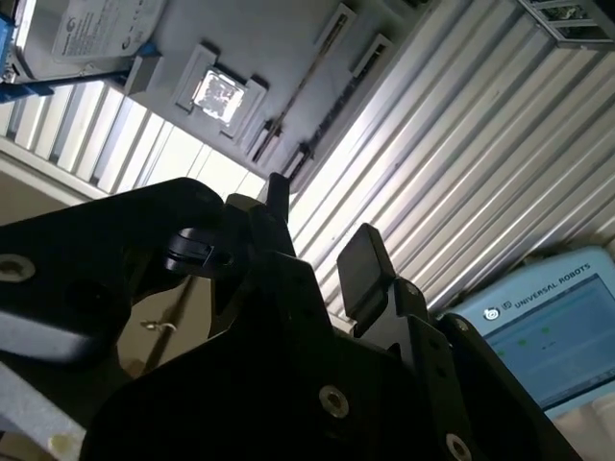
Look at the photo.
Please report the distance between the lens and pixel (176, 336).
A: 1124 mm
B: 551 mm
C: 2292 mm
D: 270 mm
B

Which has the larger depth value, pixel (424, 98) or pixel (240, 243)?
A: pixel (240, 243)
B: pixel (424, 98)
B

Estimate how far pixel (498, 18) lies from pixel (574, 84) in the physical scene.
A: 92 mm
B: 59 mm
A

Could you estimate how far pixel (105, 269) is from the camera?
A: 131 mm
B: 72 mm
B

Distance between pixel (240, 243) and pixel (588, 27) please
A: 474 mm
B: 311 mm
B

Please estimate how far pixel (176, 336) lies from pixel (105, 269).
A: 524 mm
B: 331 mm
A

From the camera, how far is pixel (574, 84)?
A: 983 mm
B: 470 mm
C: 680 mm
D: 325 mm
D

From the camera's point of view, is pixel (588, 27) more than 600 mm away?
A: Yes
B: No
B

